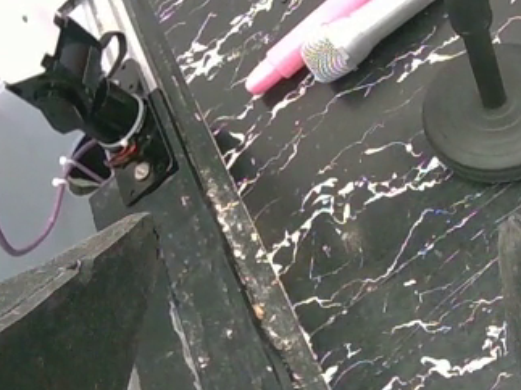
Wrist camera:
- sideways alignment to the silver-grey mic @ column 339, row 45: 0.8 centimetres right
- the pink mic @ column 283, row 62 lateral offset from jaws: 4.4 centimetres left
- fingertip approach offset of the silver-grey mic @ column 339, row 45: 32.9 centimetres
